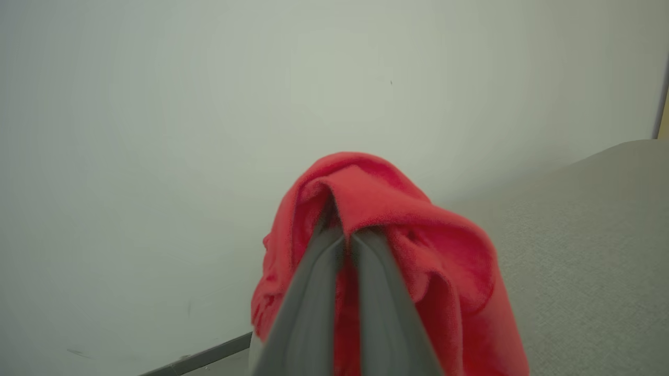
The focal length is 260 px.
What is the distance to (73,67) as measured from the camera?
415 millimetres

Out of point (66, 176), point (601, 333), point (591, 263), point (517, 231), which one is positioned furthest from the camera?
point (66, 176)

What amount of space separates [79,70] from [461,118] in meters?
0.802

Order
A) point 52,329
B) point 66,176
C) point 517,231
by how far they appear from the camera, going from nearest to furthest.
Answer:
1. point 517,231
2. point 66,176
3. point 52,329

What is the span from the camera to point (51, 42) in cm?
39.5

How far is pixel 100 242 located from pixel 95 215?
59 millimetres

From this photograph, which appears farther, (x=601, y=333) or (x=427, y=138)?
(x=427, y=138)

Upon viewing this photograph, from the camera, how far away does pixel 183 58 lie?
0.459 m

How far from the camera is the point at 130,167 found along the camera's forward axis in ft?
1.619

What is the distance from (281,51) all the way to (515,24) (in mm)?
580

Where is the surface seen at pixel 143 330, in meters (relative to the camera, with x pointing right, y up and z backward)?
(-0.467, -0.298, -0.618)

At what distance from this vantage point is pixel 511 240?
0.380 metres

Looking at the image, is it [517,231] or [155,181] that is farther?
[155,181]

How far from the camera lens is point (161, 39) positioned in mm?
439

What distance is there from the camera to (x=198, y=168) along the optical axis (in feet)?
1.740

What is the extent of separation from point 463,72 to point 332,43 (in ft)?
1.089

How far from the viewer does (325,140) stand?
0.586m

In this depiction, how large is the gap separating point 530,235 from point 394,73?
42.4cm

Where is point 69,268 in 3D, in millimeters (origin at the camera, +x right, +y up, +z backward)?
(-557, -125, -520)

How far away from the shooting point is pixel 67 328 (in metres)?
0.558

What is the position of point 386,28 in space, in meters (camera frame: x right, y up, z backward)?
(0.108, 0.380, -0.540)

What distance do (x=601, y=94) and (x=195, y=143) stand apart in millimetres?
1188

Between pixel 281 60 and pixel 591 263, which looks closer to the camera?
pixel 591 263
